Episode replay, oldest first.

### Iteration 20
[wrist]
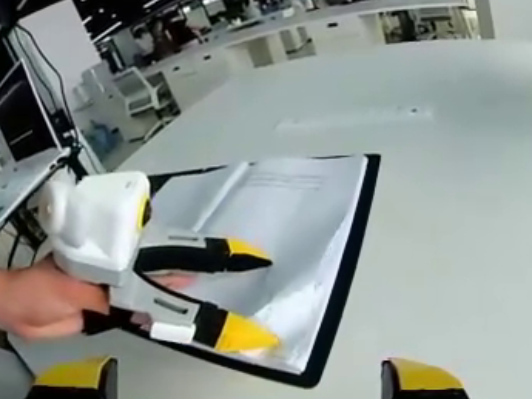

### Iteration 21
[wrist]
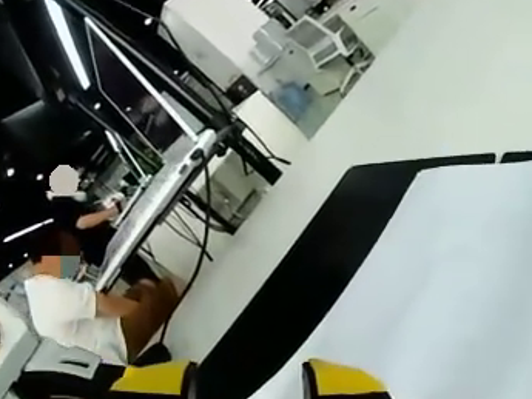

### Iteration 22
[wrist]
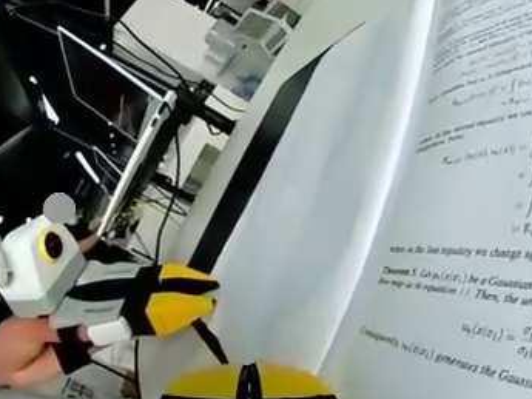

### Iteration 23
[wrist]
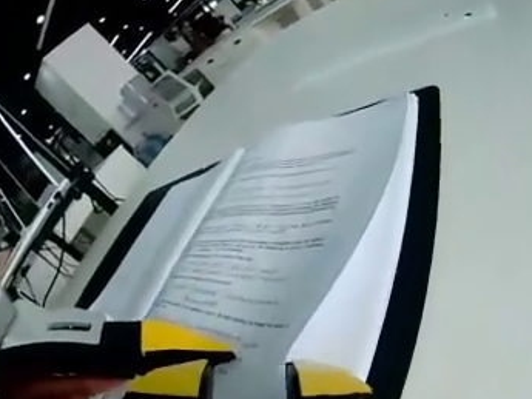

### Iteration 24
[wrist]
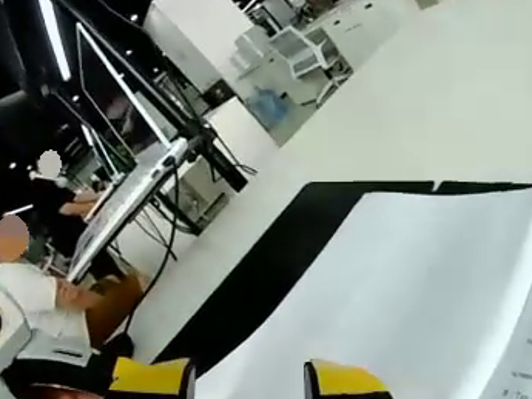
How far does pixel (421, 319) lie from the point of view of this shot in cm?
16.7
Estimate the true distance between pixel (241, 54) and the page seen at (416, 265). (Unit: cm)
403.0
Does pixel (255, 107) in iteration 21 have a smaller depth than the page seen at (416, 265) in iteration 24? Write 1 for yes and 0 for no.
0
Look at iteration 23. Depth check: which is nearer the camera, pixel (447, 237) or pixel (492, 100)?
pixel (447, 237)
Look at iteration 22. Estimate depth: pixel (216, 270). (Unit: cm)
26.6
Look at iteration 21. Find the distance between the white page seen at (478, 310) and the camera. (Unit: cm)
13.0
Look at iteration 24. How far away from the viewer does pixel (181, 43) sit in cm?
403.7
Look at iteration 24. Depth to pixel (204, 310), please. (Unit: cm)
34.7
